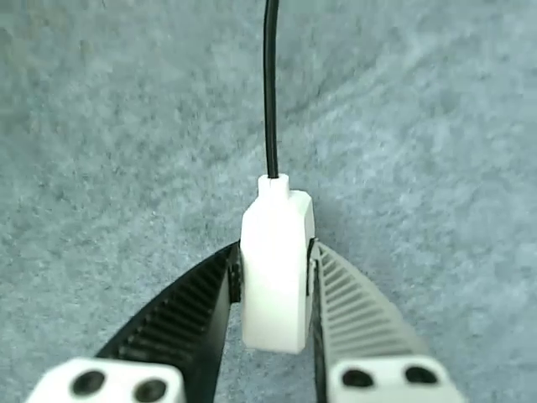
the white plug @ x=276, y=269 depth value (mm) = 126
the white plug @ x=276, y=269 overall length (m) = 0.061
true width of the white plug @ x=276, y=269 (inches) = 0.8
